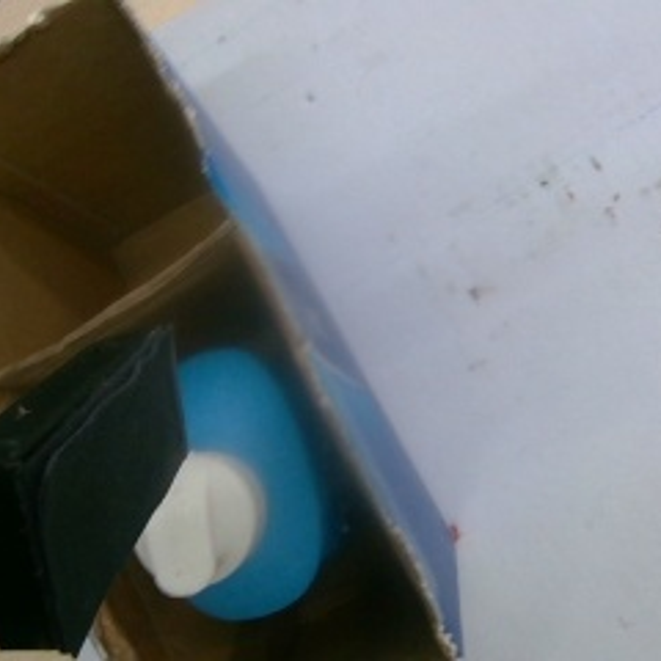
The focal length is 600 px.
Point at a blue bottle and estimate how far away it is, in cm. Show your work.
Location: (254, 466)
Edges: (214, 616), (273, 378)
Size in the image = sqrt((273 - 214)**2 + (616 - 378)**2) = 245 px
Real size ~ 7.2 cm
Depth = focal length * real size / size in the image = 600 * 7.2 / 245 = 17.6 cm
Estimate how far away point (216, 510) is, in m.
0.147
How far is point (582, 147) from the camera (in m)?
0.346
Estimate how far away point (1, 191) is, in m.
0.257
